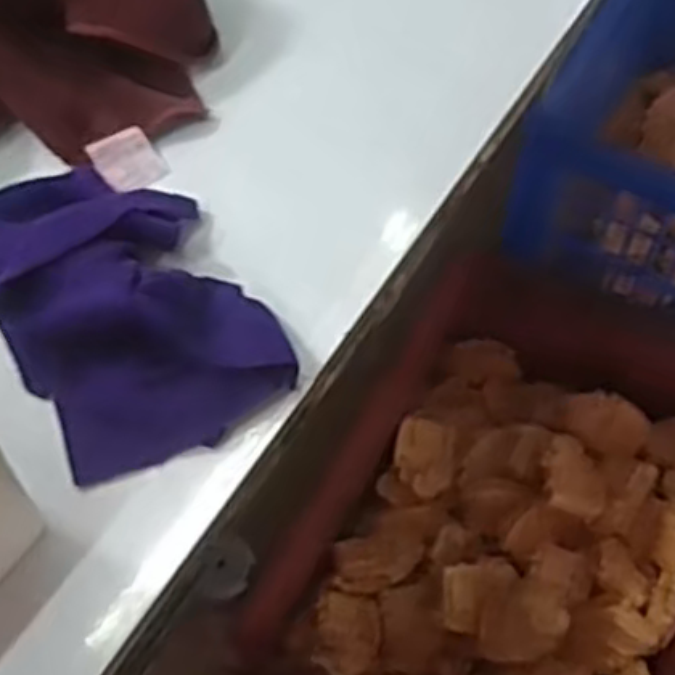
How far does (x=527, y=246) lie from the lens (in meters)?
1.16

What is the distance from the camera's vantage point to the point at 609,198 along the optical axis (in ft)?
3.60

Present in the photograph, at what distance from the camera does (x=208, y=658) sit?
90.5cm

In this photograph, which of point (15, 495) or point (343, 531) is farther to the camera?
point (343, 531)

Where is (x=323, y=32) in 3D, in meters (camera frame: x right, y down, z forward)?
(-0.008, -0.181, 0.592)

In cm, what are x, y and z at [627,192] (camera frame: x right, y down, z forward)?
(31.8, -16.0, 108.3)

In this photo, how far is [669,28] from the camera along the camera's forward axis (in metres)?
1.43

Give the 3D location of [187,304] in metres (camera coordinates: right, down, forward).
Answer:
(-0.065, -0.015, 0.443)

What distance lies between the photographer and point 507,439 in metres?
1.13

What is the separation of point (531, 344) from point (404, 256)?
721 mm

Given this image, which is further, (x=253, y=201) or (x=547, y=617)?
(x=547, y=617)

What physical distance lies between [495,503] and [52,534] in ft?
2.42

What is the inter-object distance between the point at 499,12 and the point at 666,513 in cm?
64.1

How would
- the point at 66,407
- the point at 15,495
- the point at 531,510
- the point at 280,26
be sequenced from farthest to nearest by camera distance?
the point at 531,510 → the point at 280,26 → the point at 66,407 → the point at 15,495

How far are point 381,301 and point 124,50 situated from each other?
0.631ft

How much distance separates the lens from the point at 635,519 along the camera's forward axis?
3.548 feet

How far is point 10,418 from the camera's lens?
0.45 meters

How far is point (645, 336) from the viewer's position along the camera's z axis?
1.14 meters

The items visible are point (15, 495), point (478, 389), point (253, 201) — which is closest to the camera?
point (15, 495)

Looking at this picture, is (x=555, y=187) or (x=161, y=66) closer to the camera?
(x=161, y=66)

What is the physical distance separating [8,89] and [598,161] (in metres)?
0.75

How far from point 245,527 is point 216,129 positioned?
469 mm

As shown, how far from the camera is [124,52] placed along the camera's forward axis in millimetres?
532
